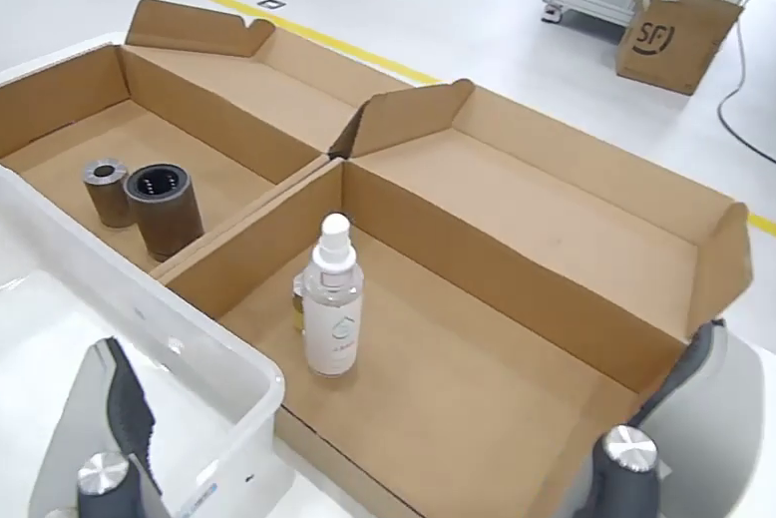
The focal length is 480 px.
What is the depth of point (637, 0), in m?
2.01
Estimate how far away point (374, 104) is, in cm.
42.3
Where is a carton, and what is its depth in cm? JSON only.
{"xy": [678, 39], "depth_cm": 192.6}
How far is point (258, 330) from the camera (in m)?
0.38
